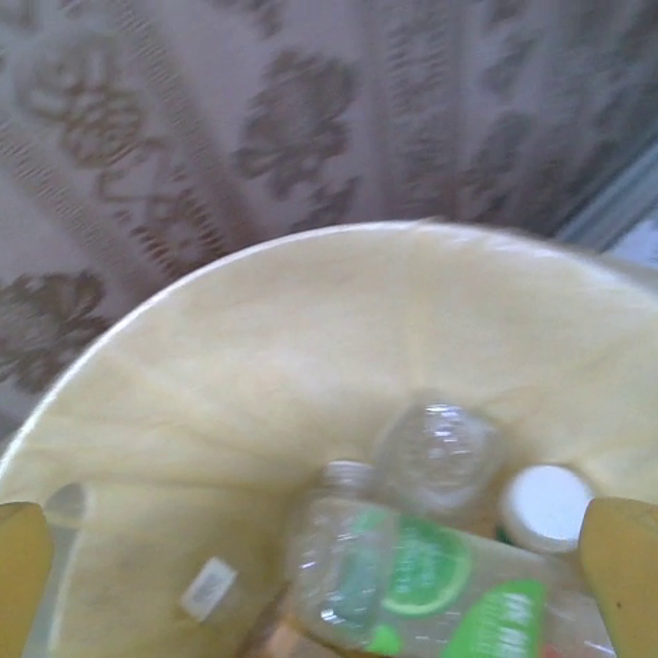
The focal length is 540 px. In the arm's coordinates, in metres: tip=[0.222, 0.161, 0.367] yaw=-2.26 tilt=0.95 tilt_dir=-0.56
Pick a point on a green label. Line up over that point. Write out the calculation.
Green label: at (431, 561)
Spot straight below the gripper: (382, 576)
Error right in the picture ≈ 0.022 m
Error up in the picture ≈ 0.005 m
Picture right, in the arm's axes = (cos(yaw), sin(yaw)) = (cos(-2.26), sin(-2.26)) = (-0.636, -0.772)
Picture up, in the arm's axes = (-sin(yaw), cos(yaw)) = (0.772, -0.636)
Move = error right × picture right + error up × picture up = 0.022 × (-0.636, -0.772) + 0.005 × (0.772, -0.636) = (-0.010, -0.020) m
Target = tip + move = (0.222, 0.161) + (-0.010, -0.020) = (0.212, 0.141) m
Length of the move = √((-0.010)² + (-0.020)²) = 0.022 m
Lined up to begin with (within 0.02 m)? 0.022 ≥ 0.02, so no
